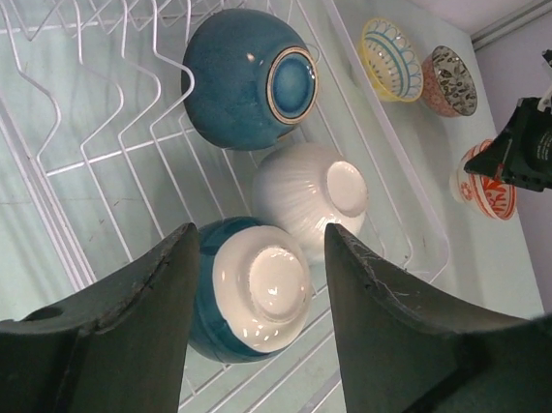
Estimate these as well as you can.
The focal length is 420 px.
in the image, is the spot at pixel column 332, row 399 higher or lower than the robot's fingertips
lower
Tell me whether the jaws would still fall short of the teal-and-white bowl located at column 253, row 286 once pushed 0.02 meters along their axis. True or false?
true
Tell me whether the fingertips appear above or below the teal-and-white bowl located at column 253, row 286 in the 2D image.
above
